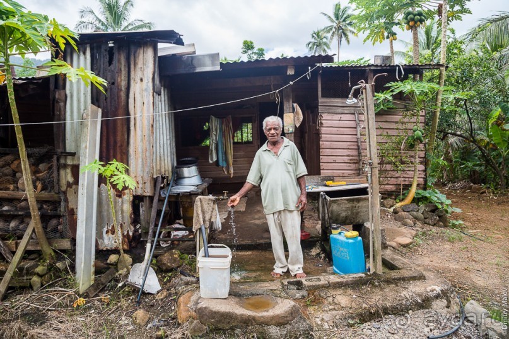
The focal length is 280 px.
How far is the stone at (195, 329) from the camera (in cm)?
290.2
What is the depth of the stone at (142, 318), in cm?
359.4
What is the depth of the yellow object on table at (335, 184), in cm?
523.4
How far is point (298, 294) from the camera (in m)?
3.285
